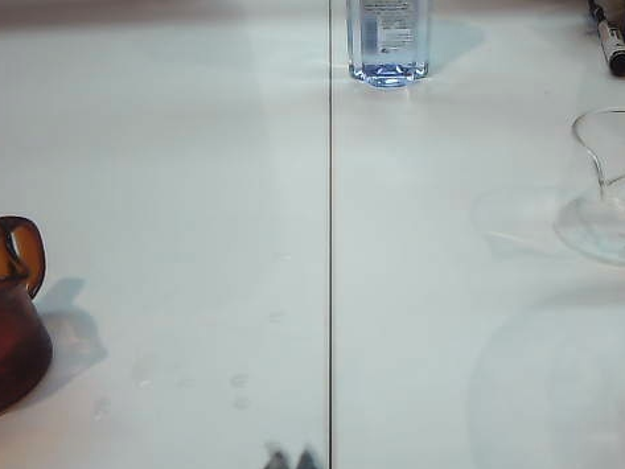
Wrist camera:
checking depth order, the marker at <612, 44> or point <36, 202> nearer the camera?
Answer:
point <36, 202>
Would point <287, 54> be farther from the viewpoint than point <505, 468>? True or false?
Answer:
true
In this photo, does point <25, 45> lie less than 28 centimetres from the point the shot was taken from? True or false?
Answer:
false
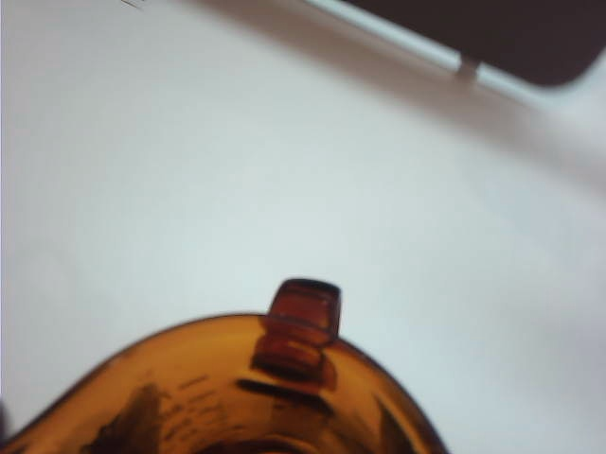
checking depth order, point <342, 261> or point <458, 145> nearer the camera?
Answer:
point <342, 261>
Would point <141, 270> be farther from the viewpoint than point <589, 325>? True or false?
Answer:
false
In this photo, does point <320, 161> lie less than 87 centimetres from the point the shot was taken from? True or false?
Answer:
true
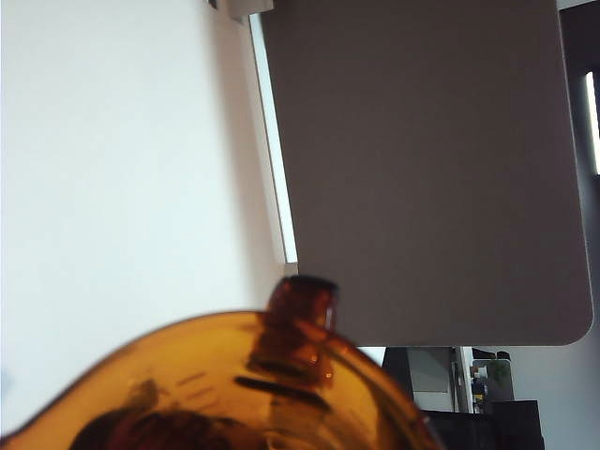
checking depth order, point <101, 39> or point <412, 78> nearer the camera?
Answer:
point <101, 39>
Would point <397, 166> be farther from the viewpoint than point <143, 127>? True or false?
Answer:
true
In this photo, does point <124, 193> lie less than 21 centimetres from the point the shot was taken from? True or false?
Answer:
false
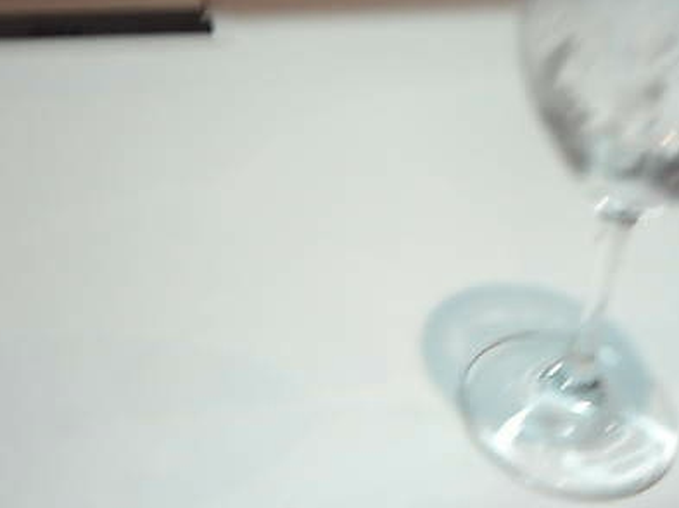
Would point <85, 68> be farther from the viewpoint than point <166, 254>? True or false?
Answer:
true
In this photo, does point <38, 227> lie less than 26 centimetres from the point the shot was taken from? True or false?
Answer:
false
